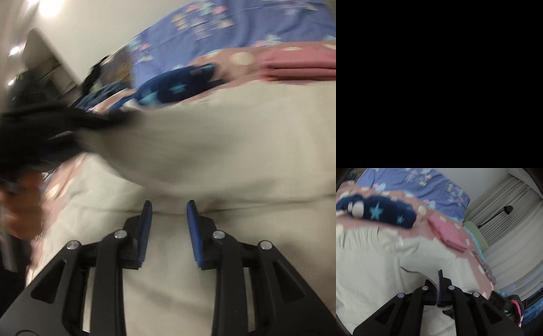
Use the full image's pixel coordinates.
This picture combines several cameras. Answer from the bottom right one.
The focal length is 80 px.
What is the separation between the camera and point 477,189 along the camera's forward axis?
997 mm

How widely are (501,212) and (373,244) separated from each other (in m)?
1.502

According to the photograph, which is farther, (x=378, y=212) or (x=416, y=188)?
(x=416, y=188)

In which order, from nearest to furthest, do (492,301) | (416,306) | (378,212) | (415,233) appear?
(416,306)
(492,301)
(378,212)
(415,233)

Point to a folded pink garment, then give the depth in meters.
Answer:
[448, 236], 0.353 meters

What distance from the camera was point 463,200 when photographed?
96.6cm

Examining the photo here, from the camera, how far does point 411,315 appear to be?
0.133 ft

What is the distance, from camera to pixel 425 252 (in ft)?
0.803

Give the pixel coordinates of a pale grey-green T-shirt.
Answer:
(368, 271)

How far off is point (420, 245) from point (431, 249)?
0.132ft

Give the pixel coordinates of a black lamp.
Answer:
(508, 209)

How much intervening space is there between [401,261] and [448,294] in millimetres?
149

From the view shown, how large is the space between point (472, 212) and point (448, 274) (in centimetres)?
146.4

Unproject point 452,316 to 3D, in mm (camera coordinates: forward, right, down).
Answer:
(127, 30, 138)

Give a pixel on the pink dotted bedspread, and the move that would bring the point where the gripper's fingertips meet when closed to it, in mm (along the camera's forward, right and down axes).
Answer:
(426,213), offset (356, -78, -291)

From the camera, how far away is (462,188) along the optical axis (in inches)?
37.20

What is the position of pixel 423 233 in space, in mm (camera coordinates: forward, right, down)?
(302, -59, -72)

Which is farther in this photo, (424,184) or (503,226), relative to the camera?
(503,226)

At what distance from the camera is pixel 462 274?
28.4 cm

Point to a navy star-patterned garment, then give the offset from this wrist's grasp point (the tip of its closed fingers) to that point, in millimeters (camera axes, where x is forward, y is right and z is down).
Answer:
[378,211], offset (43, -185, -159)

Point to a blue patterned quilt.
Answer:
[420, 183]

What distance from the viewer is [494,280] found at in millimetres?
472

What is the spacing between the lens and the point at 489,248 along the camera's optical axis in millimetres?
1041
